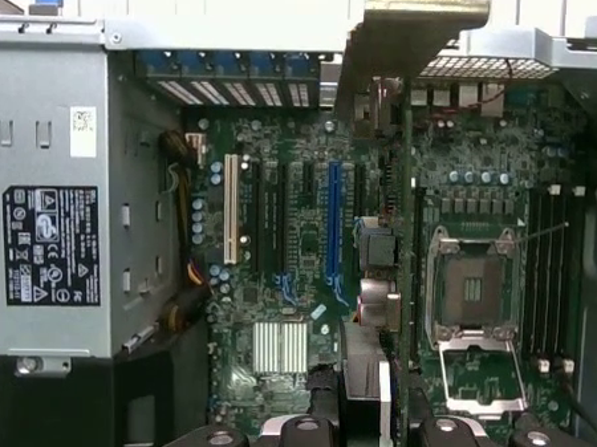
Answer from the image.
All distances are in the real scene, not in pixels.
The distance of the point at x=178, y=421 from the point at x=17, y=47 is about 234 millimetres.
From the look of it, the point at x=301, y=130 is 420 millimetres from the camera.
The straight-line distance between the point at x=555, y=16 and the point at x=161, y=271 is 379 millimetres.
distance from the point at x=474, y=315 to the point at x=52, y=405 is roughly 308 millimetres
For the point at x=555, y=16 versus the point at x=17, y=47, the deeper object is the point at x=555, y=16.
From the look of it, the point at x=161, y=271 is 376 millimetres from the camera.
